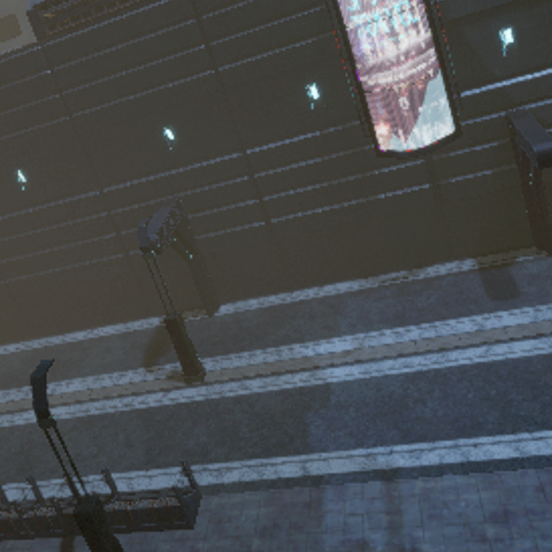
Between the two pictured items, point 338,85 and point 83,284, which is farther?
point 83,284

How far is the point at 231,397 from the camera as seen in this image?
21.2 meters

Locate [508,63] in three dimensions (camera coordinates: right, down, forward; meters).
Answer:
(7.26, -6.86, 21.03)

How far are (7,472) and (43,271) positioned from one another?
28.6 feet

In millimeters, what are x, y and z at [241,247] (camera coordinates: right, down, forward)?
(-1442, -1225, 25298)

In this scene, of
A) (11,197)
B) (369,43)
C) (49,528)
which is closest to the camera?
(49,528)

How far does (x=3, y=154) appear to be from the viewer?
24.2 m

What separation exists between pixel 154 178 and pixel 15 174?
602 cm

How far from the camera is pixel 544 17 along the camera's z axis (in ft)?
66.4

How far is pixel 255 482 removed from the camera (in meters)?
17.8

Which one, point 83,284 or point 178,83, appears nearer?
point 178,83

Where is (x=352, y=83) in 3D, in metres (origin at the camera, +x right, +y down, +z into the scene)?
(2.53, -6.58, 21.76)

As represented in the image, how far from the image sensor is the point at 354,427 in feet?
61.1

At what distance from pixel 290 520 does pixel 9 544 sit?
7840 mm

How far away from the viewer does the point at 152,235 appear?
21.3 metres

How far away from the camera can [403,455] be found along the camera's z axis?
1736 cm

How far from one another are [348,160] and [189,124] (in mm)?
5853

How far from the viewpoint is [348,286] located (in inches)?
987

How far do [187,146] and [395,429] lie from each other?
11.8m

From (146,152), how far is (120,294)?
6.52 meters

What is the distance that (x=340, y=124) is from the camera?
2253 centimetres

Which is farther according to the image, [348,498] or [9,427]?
[9,427]

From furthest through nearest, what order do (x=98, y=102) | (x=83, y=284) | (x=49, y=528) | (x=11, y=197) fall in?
(x=83, y=284) > (x=11, y=197) > (x=98, y=102) > (x=49, y=528)
